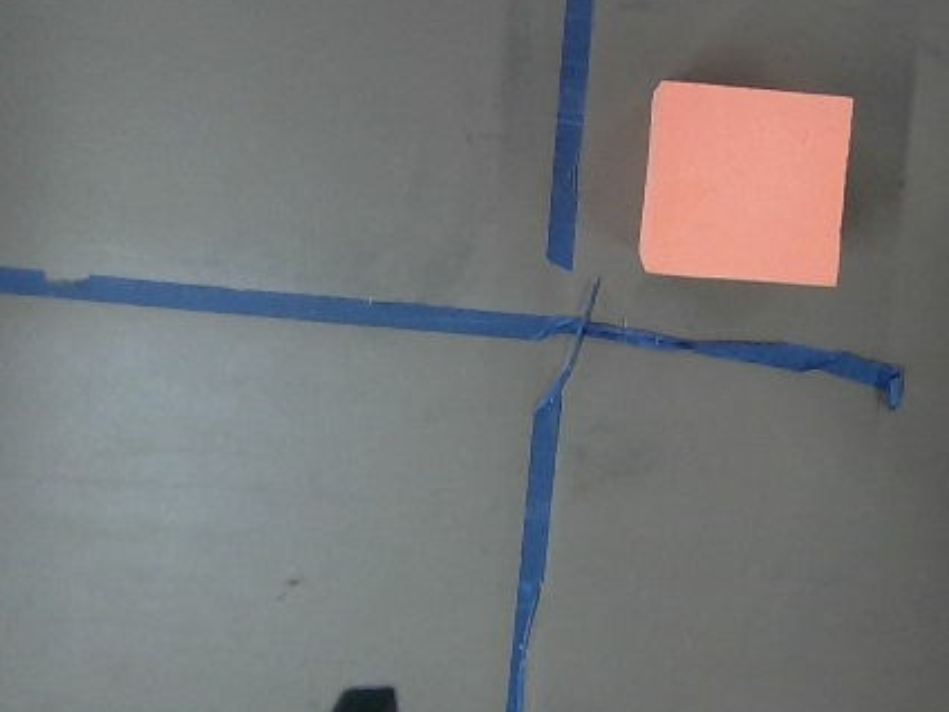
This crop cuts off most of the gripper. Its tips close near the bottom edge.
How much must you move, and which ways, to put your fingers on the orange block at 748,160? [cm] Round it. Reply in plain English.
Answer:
2 centimetres right, 9 centimetres up and 17 centimetres forward, gripper frame.
